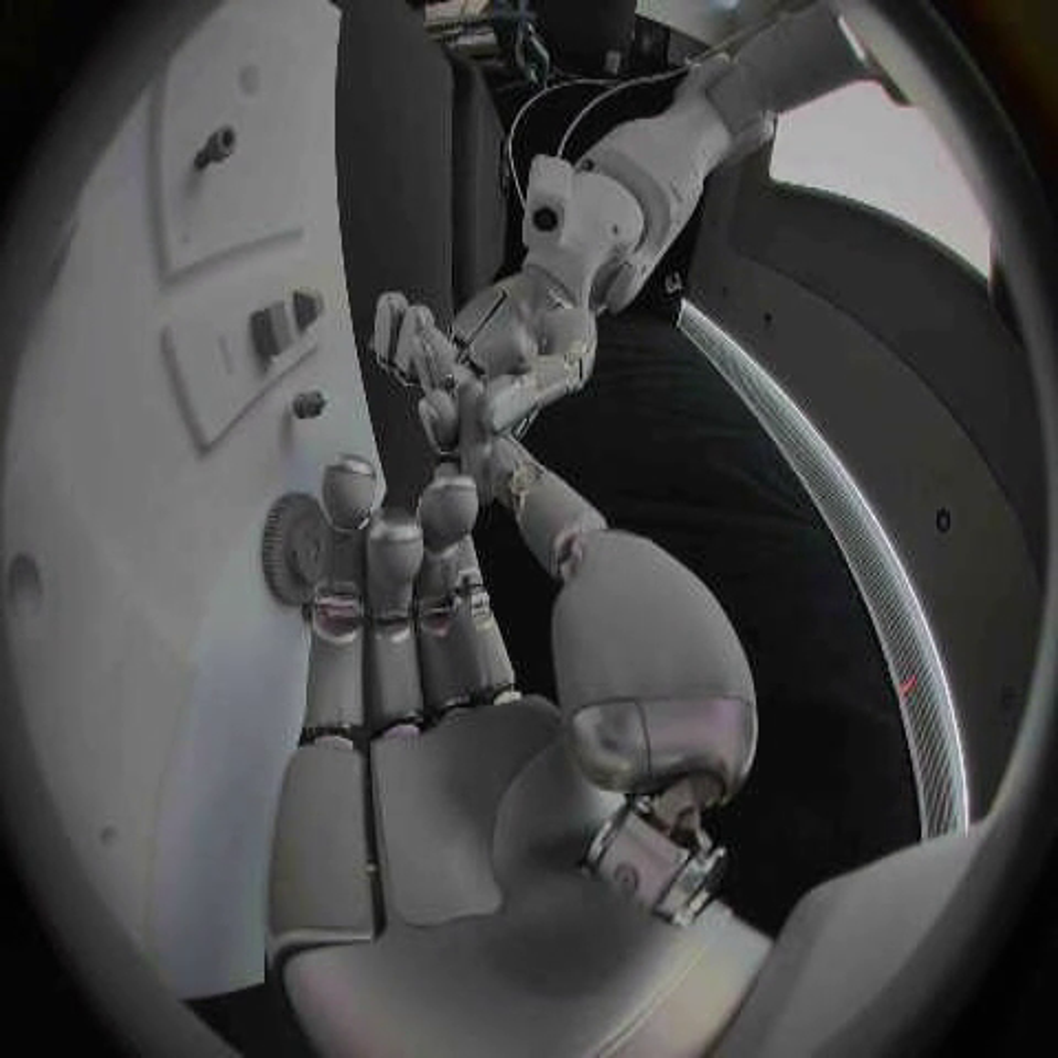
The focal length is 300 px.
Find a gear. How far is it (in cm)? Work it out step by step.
Pixel: (296, 545)
Edges: (296, 494), (296, 605)
Size in the image = 605 − 494 = 111 px
True size ≈ 6.0 cm
Depth = focal length × true size / size in the image = 300 × 6.0 / 111 = 16.2 cm
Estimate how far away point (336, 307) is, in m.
0.187
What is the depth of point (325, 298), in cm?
17.0
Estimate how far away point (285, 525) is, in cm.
15.1
